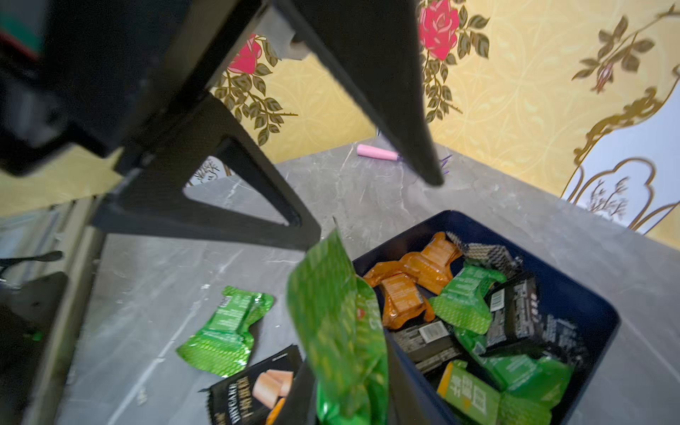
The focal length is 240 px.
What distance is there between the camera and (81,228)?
1.207 ft

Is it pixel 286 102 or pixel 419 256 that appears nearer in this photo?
pixel 419 256

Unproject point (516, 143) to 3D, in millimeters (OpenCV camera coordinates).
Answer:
(351, -137, 495)

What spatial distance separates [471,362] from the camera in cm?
21.4

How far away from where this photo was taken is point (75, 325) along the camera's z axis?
258 mm

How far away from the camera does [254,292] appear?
29.3 cm

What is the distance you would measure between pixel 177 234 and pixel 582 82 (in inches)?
22.84

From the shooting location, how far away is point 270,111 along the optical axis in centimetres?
56.7

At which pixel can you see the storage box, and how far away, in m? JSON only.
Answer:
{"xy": [589, 305], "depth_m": 0.219}

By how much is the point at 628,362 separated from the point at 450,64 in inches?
22.52

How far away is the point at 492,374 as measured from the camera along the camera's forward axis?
201mm

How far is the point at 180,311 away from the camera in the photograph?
272mm

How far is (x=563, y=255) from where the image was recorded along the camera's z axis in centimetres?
34.9

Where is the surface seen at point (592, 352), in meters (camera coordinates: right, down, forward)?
(0.208, 0.110, 0.201)

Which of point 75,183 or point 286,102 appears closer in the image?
point 75,183

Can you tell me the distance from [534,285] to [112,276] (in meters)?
0.494

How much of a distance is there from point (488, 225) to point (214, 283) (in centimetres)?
42.1

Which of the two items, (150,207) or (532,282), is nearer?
(150,207)
